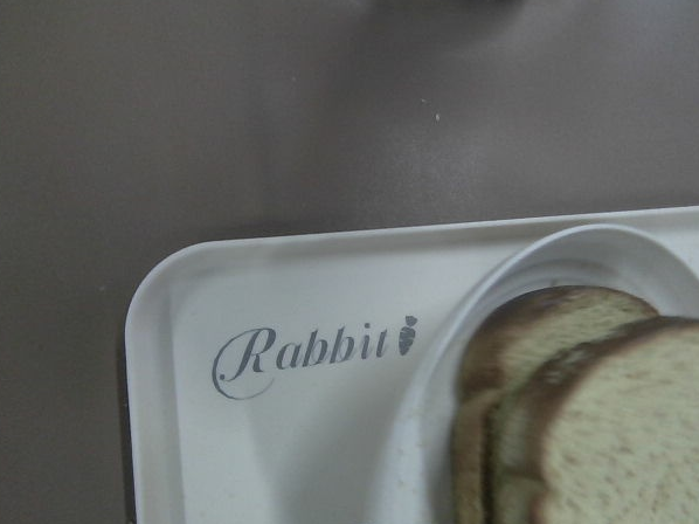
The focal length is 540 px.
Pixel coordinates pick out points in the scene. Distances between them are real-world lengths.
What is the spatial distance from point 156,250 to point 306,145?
79 millimetres

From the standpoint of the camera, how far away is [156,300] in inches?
8.54

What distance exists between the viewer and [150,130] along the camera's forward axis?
23.1 cm

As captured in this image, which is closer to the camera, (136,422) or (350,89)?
(136,422)

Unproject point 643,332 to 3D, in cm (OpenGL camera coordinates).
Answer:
(9.3, -2.2, -17.1)

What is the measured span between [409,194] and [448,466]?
12.3 centimetres

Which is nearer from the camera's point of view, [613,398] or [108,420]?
[613,398]

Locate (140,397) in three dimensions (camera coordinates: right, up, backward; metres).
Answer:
(-0.081, -0.053, -0.212)

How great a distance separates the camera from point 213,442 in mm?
216

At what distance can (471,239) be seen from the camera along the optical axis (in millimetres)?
250

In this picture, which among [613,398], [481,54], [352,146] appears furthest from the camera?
[481,54]

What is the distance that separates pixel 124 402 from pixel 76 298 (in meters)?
0.045

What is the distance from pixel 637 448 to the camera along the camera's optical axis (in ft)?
0.528

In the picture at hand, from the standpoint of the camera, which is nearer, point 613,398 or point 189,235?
point 613,398

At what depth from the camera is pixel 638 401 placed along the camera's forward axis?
0.535 feet

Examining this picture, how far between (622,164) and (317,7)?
0.169 meters

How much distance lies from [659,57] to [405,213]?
0.170m

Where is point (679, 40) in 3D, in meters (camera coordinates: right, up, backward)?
(0.179, 0.121, -0.293)

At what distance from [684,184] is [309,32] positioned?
0.672 feet

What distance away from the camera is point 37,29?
0.229 meters

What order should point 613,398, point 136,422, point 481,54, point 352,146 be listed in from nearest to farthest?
point 613,398
point 136,422
point 352,146
point 481,54

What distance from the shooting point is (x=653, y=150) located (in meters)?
0.279

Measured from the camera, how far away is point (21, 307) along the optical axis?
0.212m
